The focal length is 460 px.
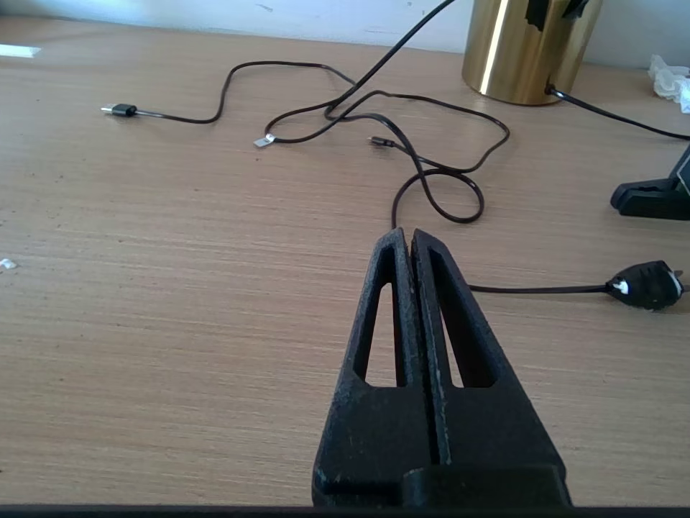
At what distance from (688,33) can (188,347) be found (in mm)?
706

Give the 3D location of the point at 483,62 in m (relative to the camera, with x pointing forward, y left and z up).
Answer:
(0.519, -0.157, 0.222)

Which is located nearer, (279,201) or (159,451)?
(159,451)

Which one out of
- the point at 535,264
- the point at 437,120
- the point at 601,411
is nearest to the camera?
the point at 601,411

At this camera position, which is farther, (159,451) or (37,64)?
(37,64)

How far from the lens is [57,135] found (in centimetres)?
44.5

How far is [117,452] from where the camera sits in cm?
25.0

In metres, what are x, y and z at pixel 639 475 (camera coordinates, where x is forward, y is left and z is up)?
(0.249, -0.165, -0.121)

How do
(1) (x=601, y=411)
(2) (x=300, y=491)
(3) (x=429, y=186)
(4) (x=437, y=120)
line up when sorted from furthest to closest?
1. (4) (x=437, y=120)
2. (3) (x=429, y=186)
3. (1) (x=601, y=411)
4. (2) (x=300, y=491)

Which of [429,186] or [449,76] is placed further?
[449,76]

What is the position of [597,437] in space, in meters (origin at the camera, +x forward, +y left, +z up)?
(0.263, -0.149, -0.105)

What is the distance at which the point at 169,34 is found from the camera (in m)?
0.608

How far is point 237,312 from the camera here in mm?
314

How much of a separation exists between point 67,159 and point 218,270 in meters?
0.199

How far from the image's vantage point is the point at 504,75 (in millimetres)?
508

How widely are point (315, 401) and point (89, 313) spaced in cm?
16.1

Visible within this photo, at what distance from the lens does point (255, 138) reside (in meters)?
0.454

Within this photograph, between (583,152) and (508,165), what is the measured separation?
0.299ft

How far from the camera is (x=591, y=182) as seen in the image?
432 millimetres

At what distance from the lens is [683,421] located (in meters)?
0.271

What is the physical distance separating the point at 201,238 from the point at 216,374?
12.0cm

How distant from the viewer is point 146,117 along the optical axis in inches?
18.59

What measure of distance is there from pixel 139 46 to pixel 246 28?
0.133 meters
